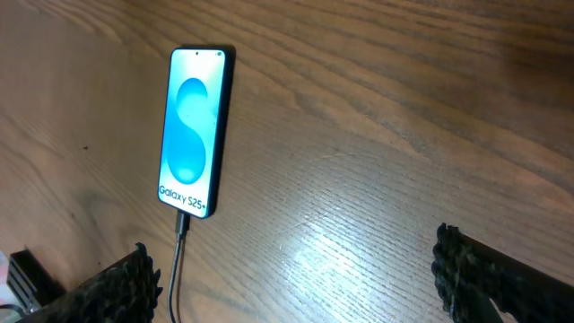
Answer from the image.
(1) Does the point at [48, 145] or the point at [457, 132] sit farther from the camera?
A: the point at [48, 145]
B: the point at [457, 132]
Solution: A
(2) I'm trying to figure out if the point at [106, 186] or the point at [379, 271] is closer to the camera. Which?
A: the point at [106, 186]
B: the point at [379, 271]
Solution: B
(3) Guess how far the point at [26, 251] is from the lens.
A: 48.7 cm
B: 26.2 cm
C: 14.0 cm
D: 7.5 cm
Solution: A
(4) How far away from the viewer does the point at [120, 100] sit?
A: 9.0 cm
B: 34.0 cm
C: 17.5 cm
Solution: B
(5) Estimate the camera's range to the point at [272, 112].
A: 48.6 cm
B: 24.0 cm
C: 98.1 cm
D: 198.2 cm
Solution: B
(6) How far apart, point to point, are the point at [48, 145] and the point at [120, 100]?
A: 19.1 cm
B: 10.1 cm
Solution: A
